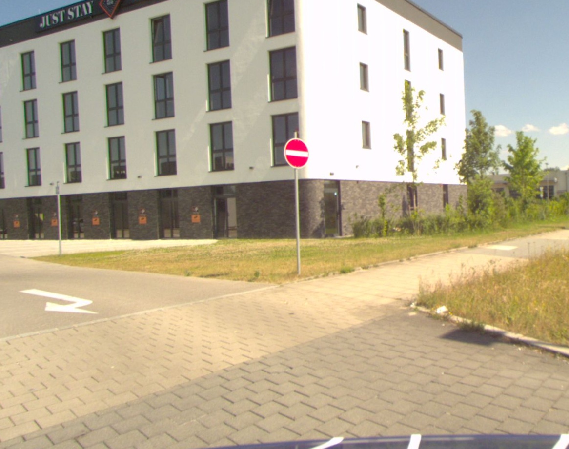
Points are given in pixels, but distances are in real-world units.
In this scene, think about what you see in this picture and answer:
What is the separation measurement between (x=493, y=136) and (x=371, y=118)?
7047 mm

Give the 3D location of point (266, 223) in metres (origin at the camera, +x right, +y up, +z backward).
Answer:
(-0.59, 0.06, -23.37)

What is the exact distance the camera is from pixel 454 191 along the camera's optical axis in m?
30.4

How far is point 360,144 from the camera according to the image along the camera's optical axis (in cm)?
2352

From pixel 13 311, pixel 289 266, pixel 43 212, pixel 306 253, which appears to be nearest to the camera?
pixel 13 311

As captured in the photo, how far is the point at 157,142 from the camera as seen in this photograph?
28.2m

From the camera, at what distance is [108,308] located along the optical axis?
8.53m

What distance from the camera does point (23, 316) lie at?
8751 mm

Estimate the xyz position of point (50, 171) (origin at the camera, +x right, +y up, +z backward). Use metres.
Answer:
(-14.01, 3.45, -34.21)

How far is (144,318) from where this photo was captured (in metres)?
7.40

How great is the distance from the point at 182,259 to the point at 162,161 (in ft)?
44.4

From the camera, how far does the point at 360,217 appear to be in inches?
927

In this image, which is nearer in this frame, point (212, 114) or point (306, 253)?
point (306, 253)

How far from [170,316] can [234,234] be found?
18.2m

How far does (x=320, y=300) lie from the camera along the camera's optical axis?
24.8ft

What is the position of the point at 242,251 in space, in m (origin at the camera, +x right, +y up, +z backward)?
(-1.24, -0.96, -17.33)

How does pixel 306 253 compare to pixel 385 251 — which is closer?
pixel 385 251

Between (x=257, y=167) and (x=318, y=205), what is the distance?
3.91 m

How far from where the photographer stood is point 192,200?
86.8ft

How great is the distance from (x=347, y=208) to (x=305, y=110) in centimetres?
519

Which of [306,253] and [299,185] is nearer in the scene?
[306,253]

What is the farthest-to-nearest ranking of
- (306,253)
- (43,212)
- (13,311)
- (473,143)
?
(43,212) > (473,143) > (306,253) > (13,311)

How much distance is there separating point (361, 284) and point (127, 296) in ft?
14.3
